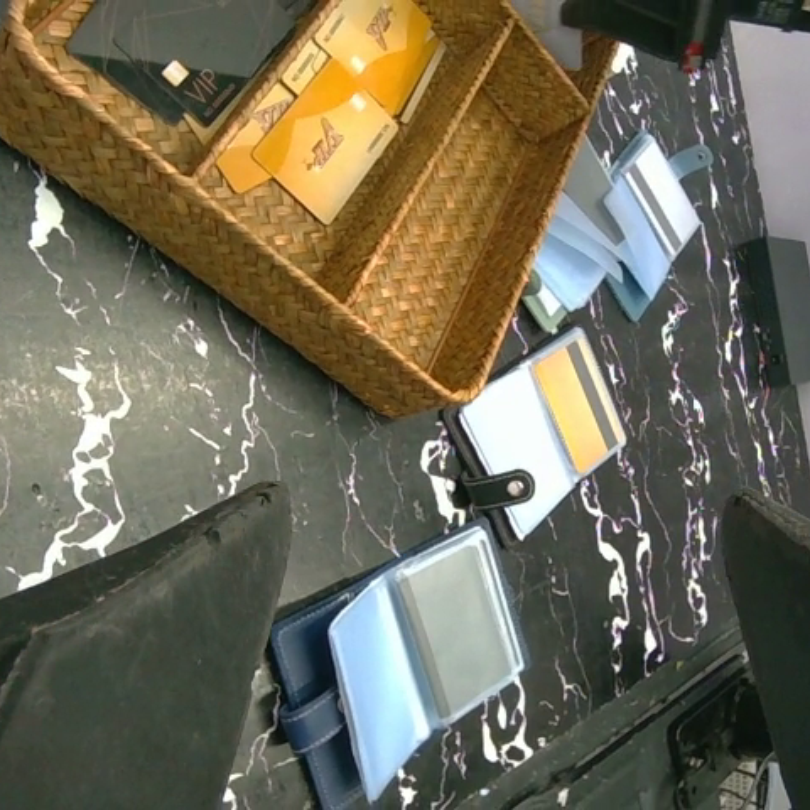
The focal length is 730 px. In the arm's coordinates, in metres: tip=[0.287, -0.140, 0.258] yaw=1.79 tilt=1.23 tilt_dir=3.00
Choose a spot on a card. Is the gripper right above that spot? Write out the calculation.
Card: pixel (326, 142)
Going straight down, the gripper lands at: (109, 530)
Error right in the image ≈ 0.083 m
Error up in the image ≈ 0.218 m
Image right, in the arm's axes = (cos(yaw), sin(yaw)) = (cos(1.79), sin(1.79)) = (-0.217, 0.976)
Image up, in the arm's axes = (-sin(yaw), cos(yaw)) = (-0.976, -0.217)
Move = error right × image right + error up × image up = 0.083 × (-0.217, 0.976) + 0.218 × (-0.976, -0.217) = (-0.231, 0.034) m
Goal = tip + move = (0.287, -0.140) + (-0.231, 0.034) = (0.056, -0.106) m
Length of the move = √((-0.231)² + 0.034²) = 0.233 m
Lined up (within 0.02 m)? 0.233 ≥ 0.02, so no
